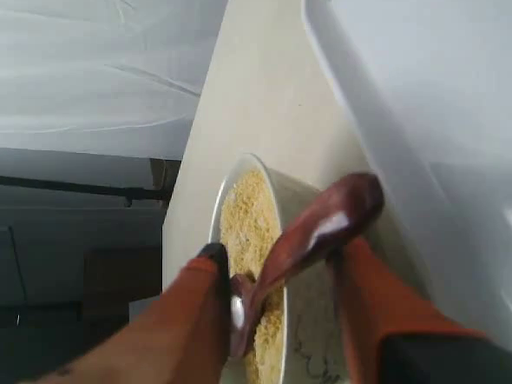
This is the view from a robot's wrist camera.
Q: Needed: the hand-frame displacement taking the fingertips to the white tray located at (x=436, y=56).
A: 0.060 m to the right; 0.053 m up; 0.066 m forward
